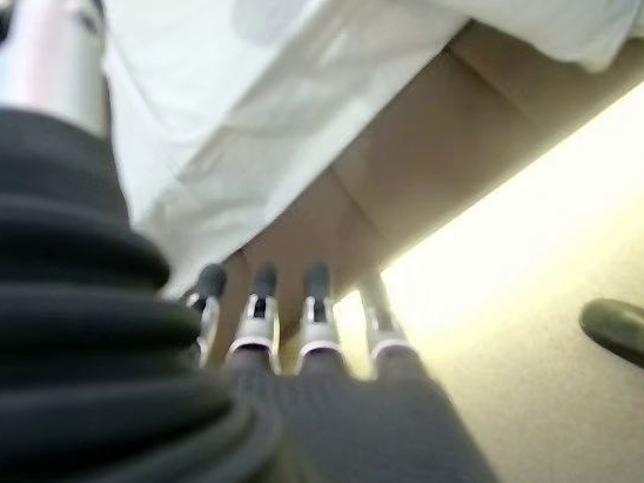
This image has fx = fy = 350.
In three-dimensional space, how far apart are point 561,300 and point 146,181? 58.6 centimetres.
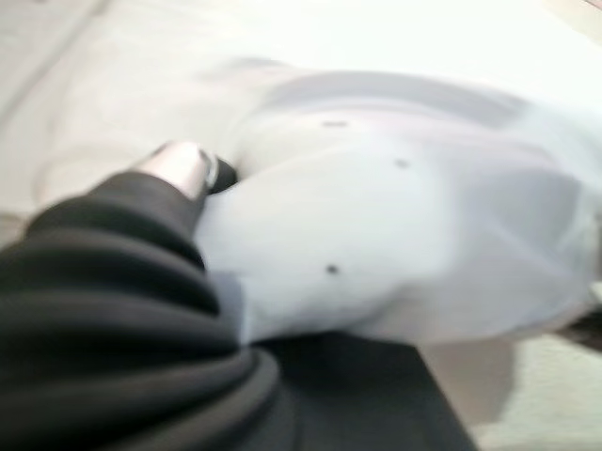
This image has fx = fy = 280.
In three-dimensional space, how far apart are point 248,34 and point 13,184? 33.3 centimetres.
